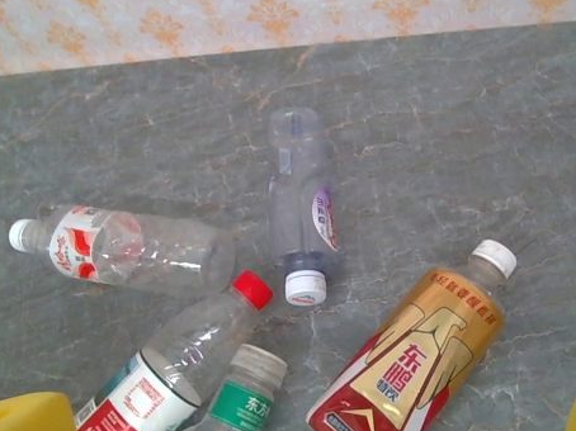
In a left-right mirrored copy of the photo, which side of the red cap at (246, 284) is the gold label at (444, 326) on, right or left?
Left.
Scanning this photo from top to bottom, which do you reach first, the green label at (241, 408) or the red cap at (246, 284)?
The red cap.
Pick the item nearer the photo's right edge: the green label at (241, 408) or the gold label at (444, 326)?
The gold label.
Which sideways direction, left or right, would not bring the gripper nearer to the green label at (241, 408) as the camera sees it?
Right.
